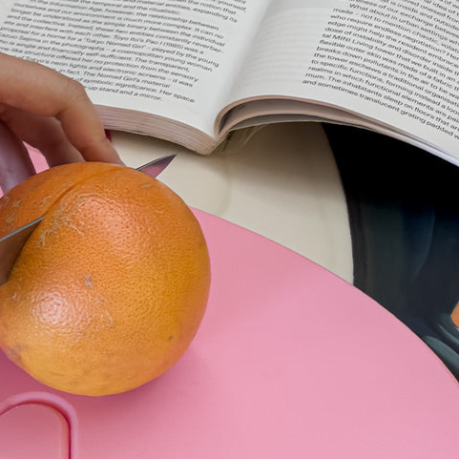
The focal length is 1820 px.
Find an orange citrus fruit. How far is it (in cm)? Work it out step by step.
Location: (98, 279)
Edges: (86, 393), (109, 164)
Span in pixels = sqrt((109 - 86)^2 + (393 - 164)^2) = 230 px
Actual span: about 9.2 cm
Distance = focal length * actual span / span in pixels = 1820 * 9.2 / 230 = 72.8 cm
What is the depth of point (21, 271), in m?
0.748
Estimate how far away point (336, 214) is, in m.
0.863
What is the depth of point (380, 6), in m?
0.895
